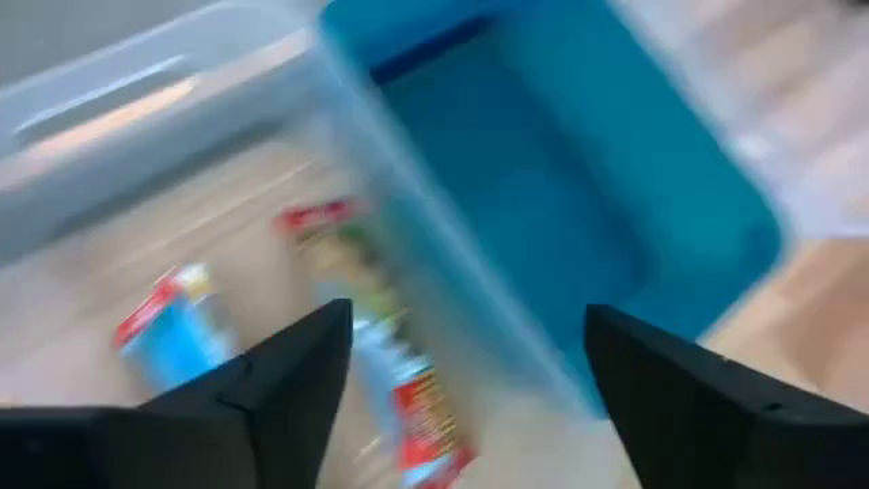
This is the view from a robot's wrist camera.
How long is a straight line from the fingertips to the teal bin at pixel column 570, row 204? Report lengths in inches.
6.2 inches
